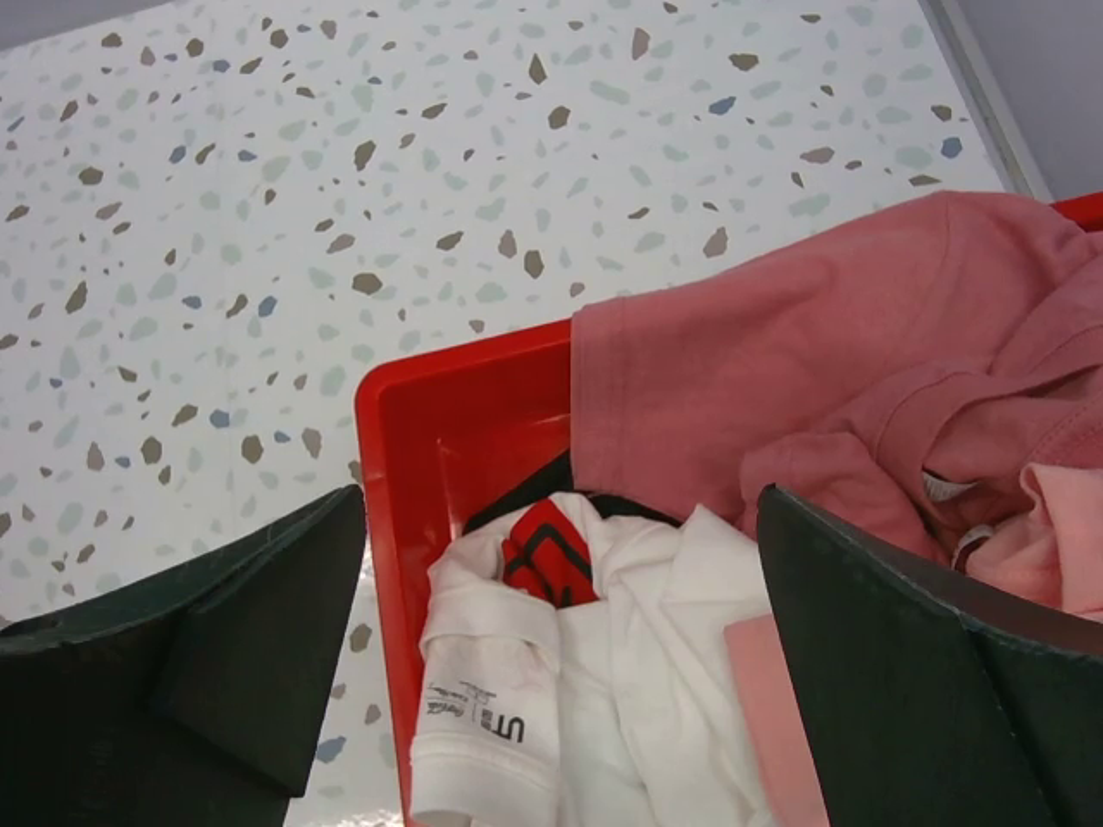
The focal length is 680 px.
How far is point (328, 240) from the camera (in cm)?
46.3
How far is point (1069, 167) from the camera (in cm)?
41.1
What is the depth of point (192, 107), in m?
0.512
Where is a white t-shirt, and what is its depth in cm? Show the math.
Location: (604, 690)
Endpoints: (424, 659), (728, 659)
Apparent span = 728 - 424 = 304 px
Physical span ≈ 13.5 cm
Distance from the camera = focal length * physical span / apparent span = 680 * 13.5 / 304 = 30.2 cm
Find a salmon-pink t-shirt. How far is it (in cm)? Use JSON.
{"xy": [812, 379], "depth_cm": 32.4}
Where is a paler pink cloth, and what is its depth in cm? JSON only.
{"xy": [1053, 536], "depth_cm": 21.7}
